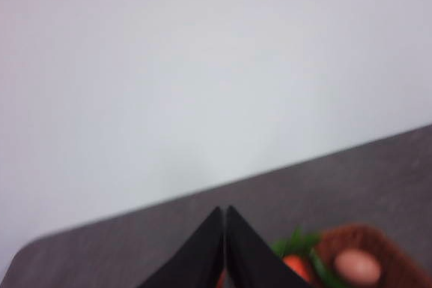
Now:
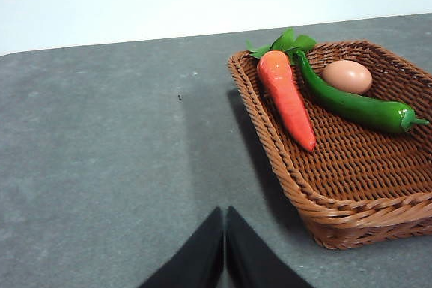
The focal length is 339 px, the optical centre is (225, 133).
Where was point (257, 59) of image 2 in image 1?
hidden
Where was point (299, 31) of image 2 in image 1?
[298, 171]
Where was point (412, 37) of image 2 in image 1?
[402, 173]
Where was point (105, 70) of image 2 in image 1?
[127, 258]
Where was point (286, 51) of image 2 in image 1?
[297, 252]
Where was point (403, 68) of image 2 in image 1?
[406, 266]
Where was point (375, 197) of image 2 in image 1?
out of view
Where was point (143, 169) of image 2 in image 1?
out of view
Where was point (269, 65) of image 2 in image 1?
hidden
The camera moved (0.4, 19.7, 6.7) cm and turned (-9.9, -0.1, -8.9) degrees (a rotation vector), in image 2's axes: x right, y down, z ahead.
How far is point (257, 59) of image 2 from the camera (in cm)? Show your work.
In image 1: hidden, so can't triangulate
Estimated depth ≈ 43.5 cm
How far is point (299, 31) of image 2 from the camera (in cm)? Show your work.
In image 1: (298, 171)
Lens distortion: small
Corrected for the turn = (298, 171) rotated by (9.9, 0.1, 8.9) degrees = (296, 123)
Parallax in y = 123 - 31 = 92 px
Pixels from centre = 123 - 133 = -10 px
Depth = (focal length * move down - pixels from centre * move ahead) / parallax = (339 * 19.7 - (-10) * 6.7) / 92 = (6678.3 - (-67)) / 92 = 6745.3 / 92 = 73.3 cm
